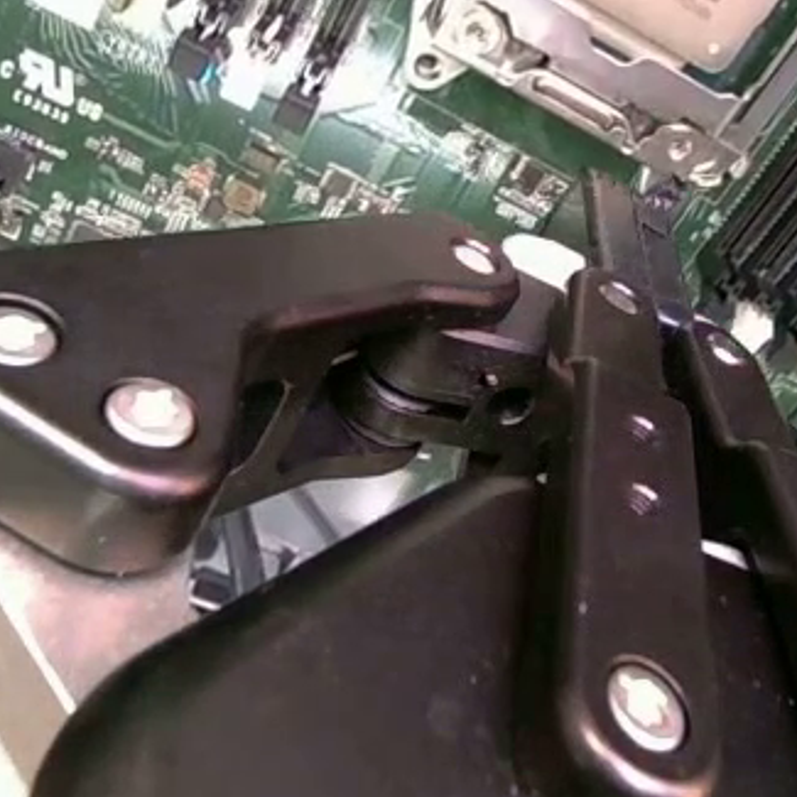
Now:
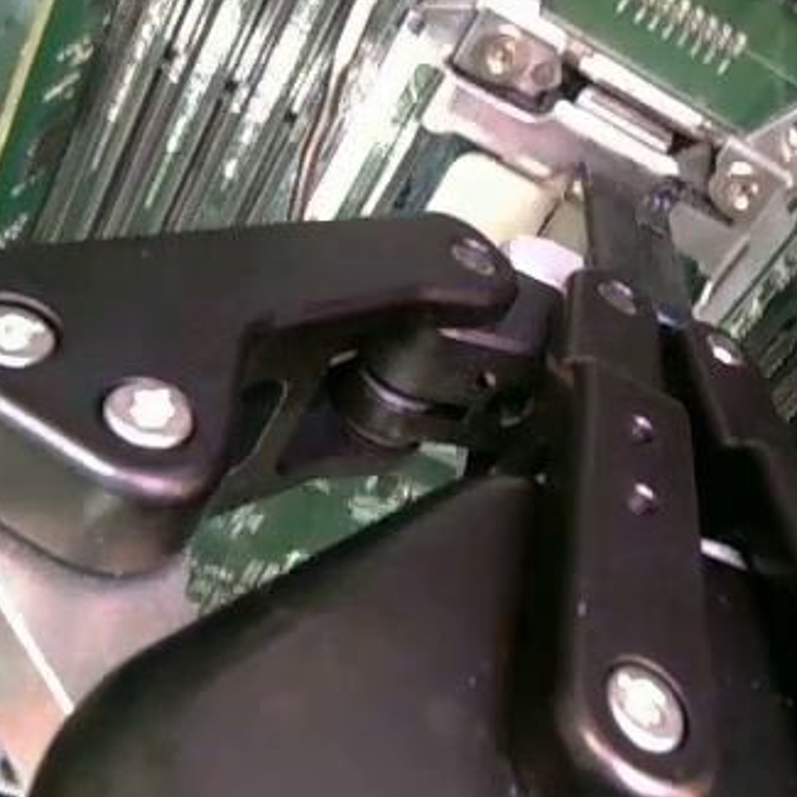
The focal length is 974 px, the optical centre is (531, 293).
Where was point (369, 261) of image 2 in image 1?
on the gripper
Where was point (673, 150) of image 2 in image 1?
out of view
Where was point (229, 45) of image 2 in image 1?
out of view
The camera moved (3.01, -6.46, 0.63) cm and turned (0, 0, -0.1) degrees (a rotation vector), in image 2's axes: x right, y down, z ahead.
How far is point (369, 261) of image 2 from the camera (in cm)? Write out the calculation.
Same point in image 1: it moves with the camera, so can't triangulate
Depth: about 10.2 cm
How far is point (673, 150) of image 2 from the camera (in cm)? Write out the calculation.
Same point in image 1: out of view, so can't triangulate
Depth: about 16.1 cm
